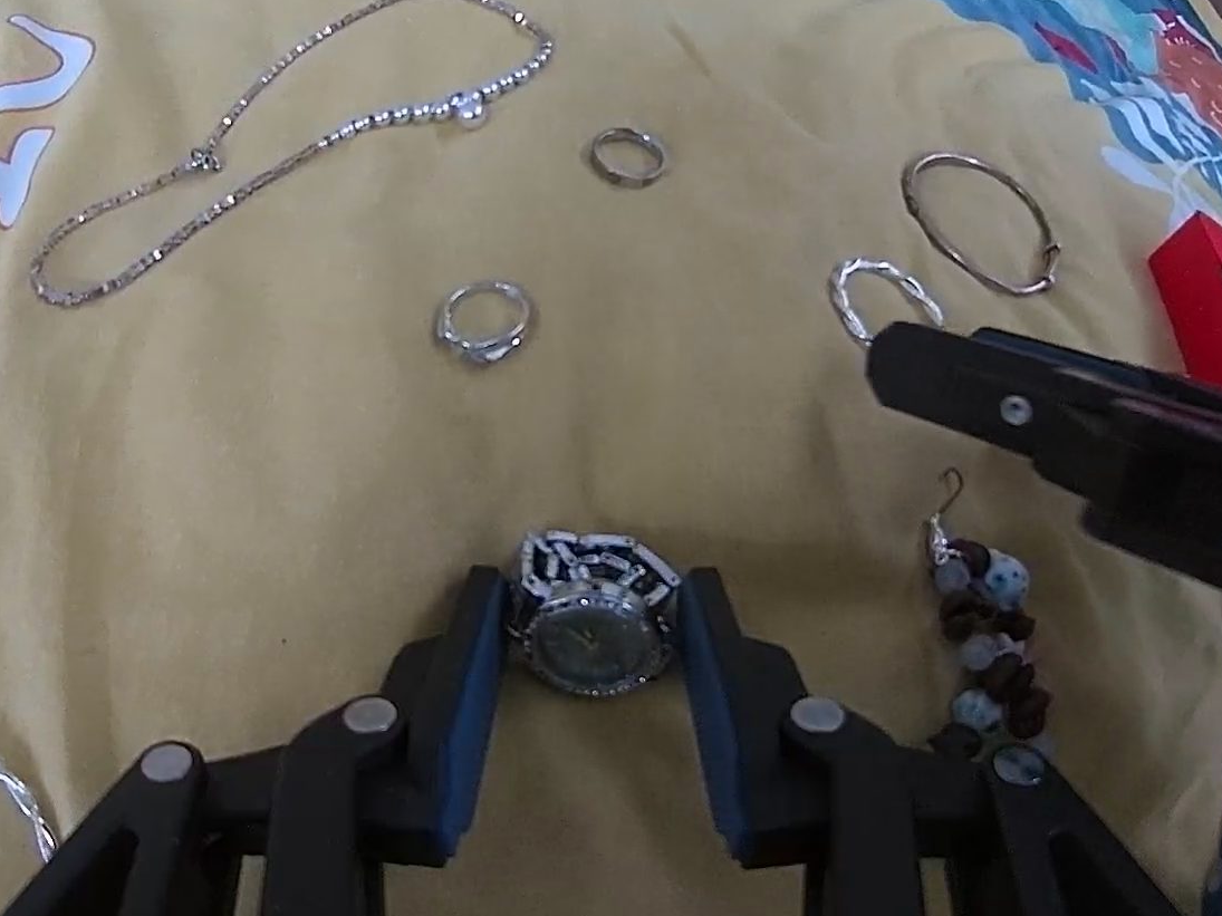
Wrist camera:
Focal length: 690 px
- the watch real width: 2.5 cm
